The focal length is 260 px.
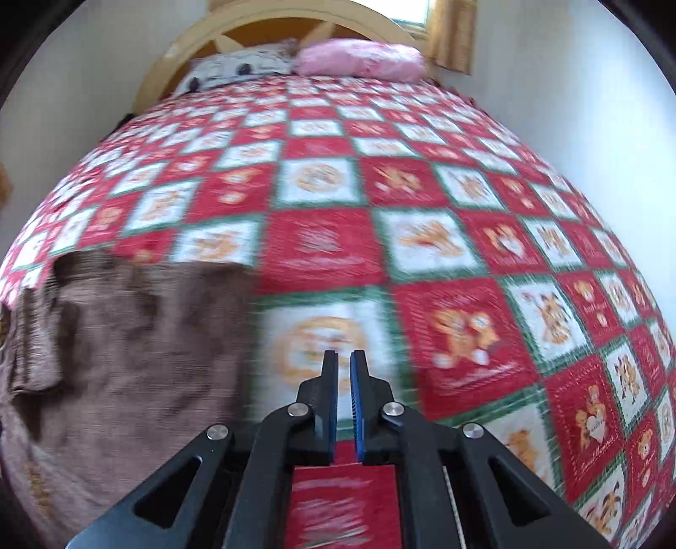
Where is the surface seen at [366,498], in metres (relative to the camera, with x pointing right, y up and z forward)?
(0.013, -0.099, 0.094)

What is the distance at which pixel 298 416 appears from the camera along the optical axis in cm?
6.8

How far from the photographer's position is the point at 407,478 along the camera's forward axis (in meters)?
0.044

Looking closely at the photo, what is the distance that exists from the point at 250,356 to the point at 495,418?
0.484ft

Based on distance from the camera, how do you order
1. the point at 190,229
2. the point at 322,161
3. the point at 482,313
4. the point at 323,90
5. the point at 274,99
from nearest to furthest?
the point at 482,313 → the point at 190,229 → the point at 322,161 → the point at 274,99 → the point at 323,90

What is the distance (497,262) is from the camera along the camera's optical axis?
20.2cm

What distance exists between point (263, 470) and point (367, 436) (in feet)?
0.100

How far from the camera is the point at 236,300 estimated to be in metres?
0.147

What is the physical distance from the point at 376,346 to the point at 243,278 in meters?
0.092

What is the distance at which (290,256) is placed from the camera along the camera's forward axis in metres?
0.193

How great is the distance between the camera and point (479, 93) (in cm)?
116.4

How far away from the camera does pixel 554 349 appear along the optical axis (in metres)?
0.145

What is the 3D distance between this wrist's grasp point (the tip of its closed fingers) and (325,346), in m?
0.022

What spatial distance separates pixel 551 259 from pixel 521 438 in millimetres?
209

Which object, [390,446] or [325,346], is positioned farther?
[325,346]

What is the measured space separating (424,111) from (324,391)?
0.664m

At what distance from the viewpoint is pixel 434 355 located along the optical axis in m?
0.145

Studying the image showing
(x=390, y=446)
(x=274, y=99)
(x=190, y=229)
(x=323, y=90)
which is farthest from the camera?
(x=323, y=90)

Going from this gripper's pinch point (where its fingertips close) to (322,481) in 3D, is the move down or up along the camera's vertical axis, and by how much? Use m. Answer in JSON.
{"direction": "down", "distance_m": 0.055}

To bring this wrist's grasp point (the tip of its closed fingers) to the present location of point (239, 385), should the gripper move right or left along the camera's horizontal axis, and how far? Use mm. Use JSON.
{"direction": "left", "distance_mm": 53}

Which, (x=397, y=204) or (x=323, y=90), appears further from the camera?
(x=323, y=90)

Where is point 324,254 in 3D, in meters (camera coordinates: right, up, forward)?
(-0.012, 0.027, 0.195)

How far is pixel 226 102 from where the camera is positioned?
54.1 cm

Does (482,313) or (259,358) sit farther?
(482,313)

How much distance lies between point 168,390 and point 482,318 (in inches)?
7.97

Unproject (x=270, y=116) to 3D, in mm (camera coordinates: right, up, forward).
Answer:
(-138, 343, 416)

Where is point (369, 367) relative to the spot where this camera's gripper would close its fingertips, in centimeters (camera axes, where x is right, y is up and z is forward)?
(1.5, -0.6, 1.1)
